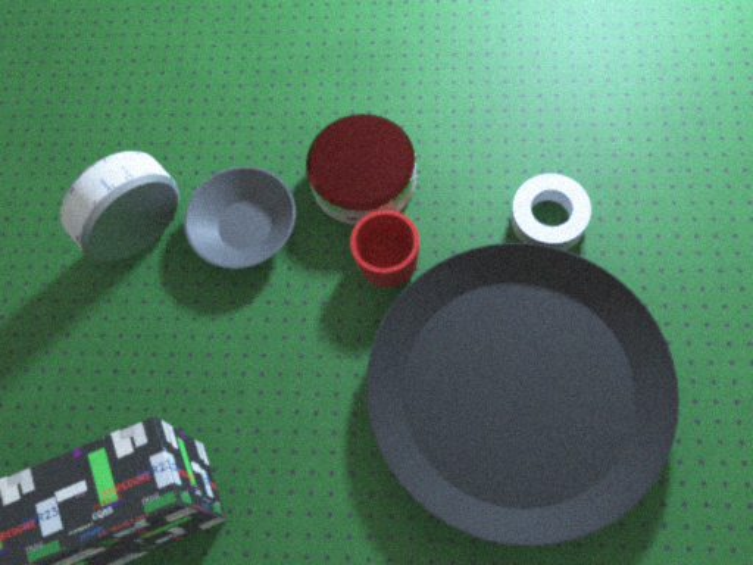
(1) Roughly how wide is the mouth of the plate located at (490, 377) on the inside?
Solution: around 21.1 centimeters
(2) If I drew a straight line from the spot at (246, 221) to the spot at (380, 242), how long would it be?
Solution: around 10.8 centimeters
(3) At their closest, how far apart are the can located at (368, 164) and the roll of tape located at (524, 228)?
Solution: around 7.9 centimeters
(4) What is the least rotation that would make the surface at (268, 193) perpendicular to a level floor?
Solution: around 51°
